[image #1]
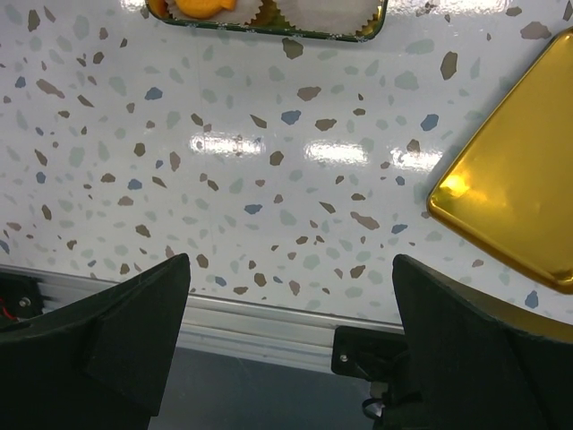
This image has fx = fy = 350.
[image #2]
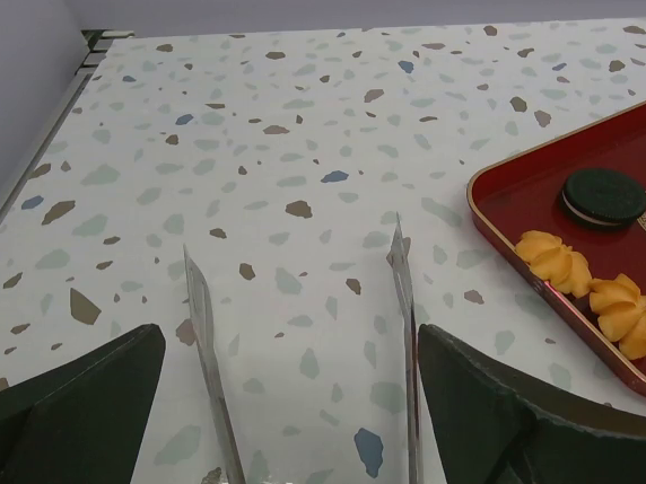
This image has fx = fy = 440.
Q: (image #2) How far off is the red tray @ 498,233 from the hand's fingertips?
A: 15.7 centimetres
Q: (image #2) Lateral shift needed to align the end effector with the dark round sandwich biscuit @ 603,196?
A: Right 18.6 centimetres
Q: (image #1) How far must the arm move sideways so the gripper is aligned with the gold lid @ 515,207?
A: Right 20.1 centimetres
